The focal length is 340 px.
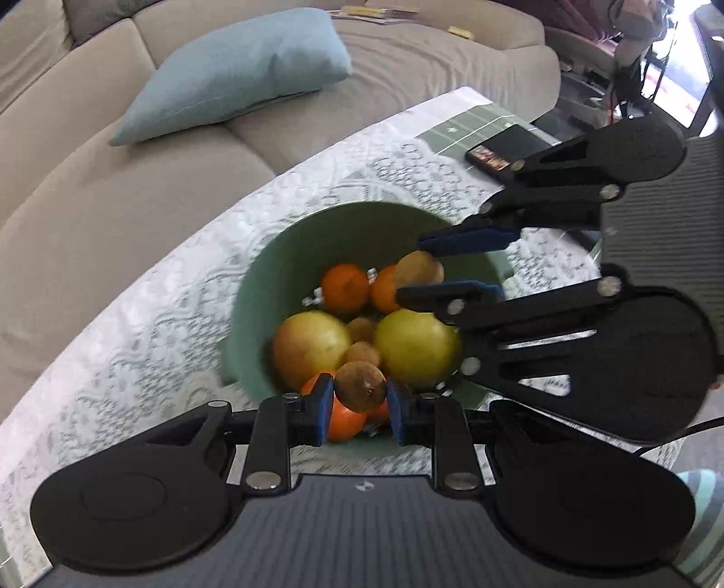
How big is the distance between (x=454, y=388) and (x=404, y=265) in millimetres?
106

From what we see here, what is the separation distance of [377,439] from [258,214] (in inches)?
11.61

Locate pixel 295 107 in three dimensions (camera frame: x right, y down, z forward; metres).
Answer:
(-0.119, -0.339, 0.511)

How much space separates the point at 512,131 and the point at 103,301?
0.63 metres

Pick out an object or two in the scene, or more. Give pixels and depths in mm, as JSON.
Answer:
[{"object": "phone", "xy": [507, 152], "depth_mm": 407}, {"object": "tablecloth", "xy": [136, 326], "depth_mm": 325}, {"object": "cushion", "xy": [235, 68], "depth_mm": 432}, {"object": "bowl", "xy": [254, 290], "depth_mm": 252}, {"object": "sofa", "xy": [113, 217], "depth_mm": 412}]

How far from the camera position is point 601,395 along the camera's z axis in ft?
0.24

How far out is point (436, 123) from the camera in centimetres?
46.7

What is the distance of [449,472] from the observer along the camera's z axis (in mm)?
63

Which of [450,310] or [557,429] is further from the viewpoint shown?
[450,310]

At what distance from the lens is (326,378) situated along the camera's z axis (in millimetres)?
144

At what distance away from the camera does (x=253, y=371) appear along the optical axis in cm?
23.0

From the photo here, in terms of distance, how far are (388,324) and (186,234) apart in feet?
1.01

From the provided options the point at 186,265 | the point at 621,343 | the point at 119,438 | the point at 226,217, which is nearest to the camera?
the point at 621,343

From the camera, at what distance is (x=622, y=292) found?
0.08 meters

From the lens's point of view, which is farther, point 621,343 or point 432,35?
point 432,35

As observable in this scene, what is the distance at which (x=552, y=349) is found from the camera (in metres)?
0.09

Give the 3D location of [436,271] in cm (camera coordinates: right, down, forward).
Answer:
(3.9, -1.6, 17.6)

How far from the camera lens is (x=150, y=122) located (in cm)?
44.0
